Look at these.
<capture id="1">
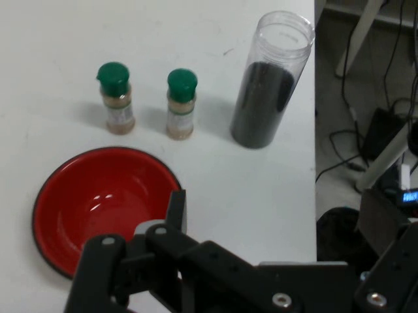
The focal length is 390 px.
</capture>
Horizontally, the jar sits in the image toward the left.
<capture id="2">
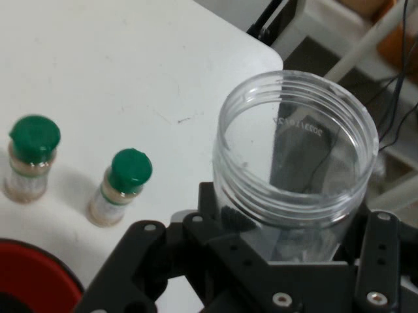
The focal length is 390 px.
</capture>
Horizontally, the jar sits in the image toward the left.
